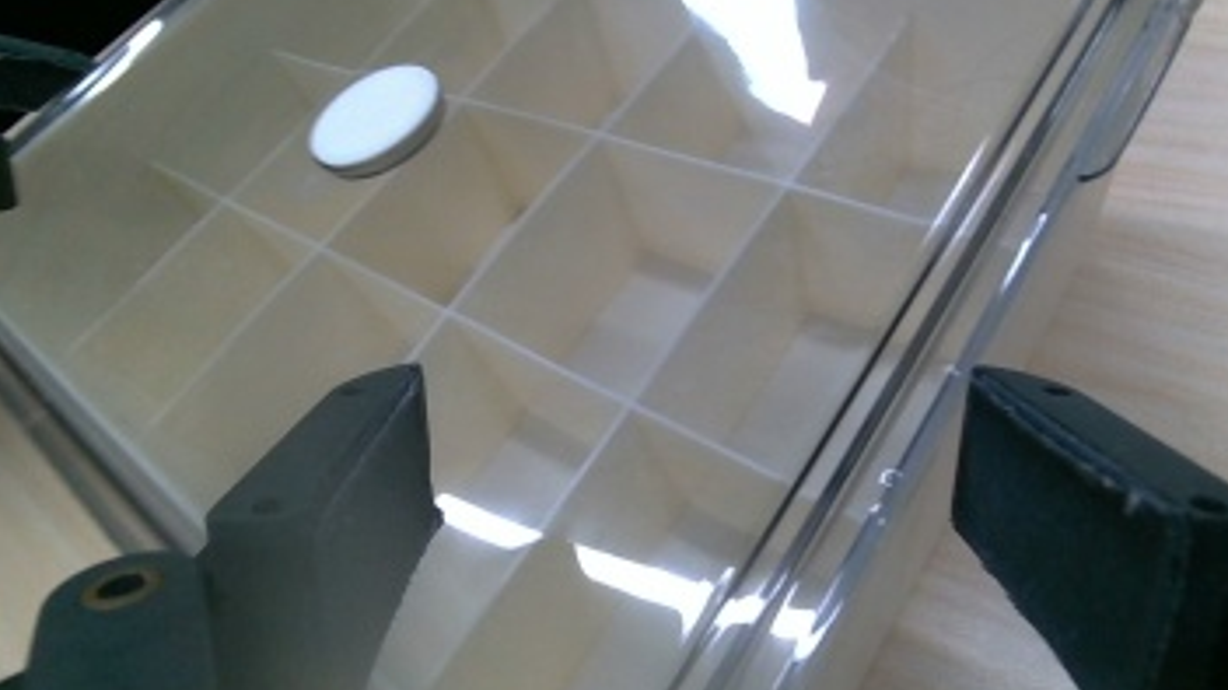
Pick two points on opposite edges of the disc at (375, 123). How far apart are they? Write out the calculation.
Real size ~ 3.5 cm
Opposite edges: (329, 170), (428, 71)
Size in pixels = sqrt((428 - 329)**2 + (170 - 71)**2) = 140 px
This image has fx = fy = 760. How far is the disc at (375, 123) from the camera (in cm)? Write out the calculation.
Depth = focal length * real size / size in pixels = 760 * 3.5 / 140 = 19.0 cm
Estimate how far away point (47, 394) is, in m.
0.162
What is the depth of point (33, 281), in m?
0.245
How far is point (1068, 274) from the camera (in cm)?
18.1
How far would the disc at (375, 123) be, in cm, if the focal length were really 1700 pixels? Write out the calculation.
Depth = focal length * real size / size in pixels = 1700 * 3.5 / 140 = 42.5 cm
